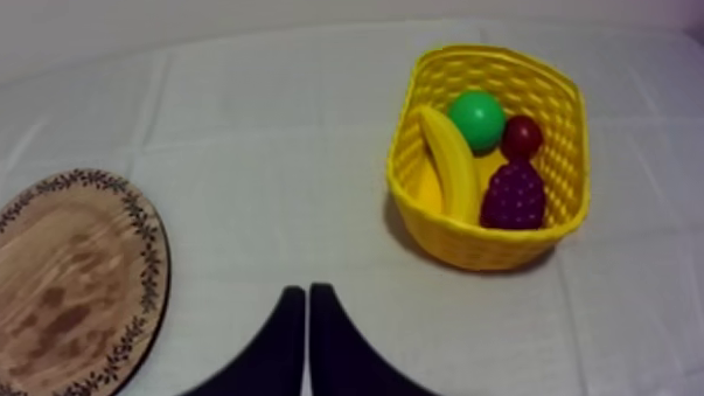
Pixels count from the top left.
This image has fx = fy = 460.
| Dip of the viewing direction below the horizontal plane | 59° |
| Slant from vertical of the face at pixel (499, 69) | 5° |
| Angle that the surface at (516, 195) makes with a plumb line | 83° |
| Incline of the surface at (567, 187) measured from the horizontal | 76° |
